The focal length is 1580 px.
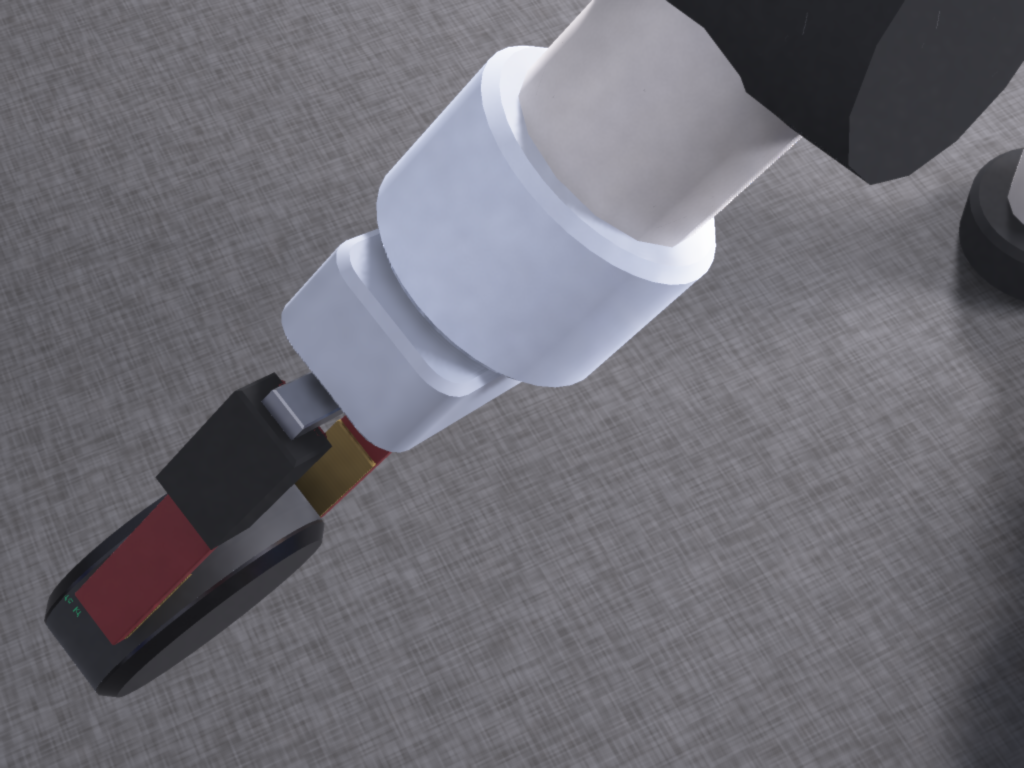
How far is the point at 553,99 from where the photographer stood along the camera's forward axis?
347 mm

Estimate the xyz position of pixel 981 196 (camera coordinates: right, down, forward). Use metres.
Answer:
(0.252, -0.101, 0.846)

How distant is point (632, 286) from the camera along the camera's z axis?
0.354m

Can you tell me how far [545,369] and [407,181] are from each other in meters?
0.055

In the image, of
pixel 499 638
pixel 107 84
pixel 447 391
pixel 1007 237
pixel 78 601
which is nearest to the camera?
pixel 447 391

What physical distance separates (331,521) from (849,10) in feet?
1.709

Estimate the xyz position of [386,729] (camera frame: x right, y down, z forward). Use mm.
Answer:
(-56, 155, 706)

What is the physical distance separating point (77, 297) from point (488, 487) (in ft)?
0.842

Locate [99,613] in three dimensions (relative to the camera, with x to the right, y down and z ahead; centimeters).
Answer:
(-11.4, 6.4, 43.6)

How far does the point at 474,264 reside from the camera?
35.6cm

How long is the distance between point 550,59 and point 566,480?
17.62 inches

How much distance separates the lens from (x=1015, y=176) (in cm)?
83.2

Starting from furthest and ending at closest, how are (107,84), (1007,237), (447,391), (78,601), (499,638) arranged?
1. (107,84)
2. (1007,237)
3. (499,638)
4. (78,601)
5. (447,391)

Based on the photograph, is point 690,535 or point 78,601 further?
point 690,535

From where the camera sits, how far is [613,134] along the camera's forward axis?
0.338 meters

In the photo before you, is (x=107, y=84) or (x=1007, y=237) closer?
(x=1007, y=237)

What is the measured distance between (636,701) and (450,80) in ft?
1.373

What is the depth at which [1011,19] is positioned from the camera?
1.059 feet

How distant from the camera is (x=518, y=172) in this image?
1.128 feet

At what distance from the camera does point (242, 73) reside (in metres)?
0.961

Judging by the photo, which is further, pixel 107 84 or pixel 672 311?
pixel 107 84

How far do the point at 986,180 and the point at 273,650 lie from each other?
453mm

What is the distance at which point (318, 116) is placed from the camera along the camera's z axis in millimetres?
938
